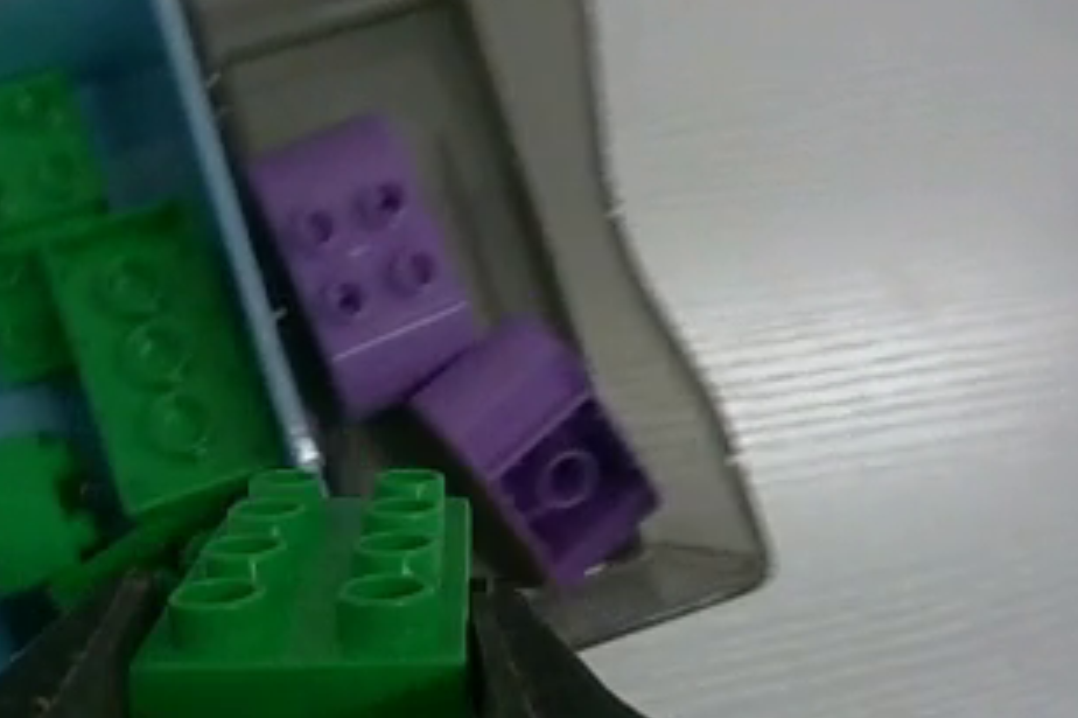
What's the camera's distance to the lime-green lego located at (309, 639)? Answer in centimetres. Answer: Roughly 13.1cm.
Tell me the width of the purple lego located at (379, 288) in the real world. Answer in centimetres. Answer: Roughly 3.3cm.
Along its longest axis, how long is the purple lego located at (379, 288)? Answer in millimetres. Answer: Roughly 59mm.
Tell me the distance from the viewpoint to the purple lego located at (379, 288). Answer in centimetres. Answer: Roughly 29.0cm.
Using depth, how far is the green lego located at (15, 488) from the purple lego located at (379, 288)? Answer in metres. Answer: Roughly 0.086m.
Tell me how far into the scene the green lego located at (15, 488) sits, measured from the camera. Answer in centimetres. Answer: Roughly 28.4cm.
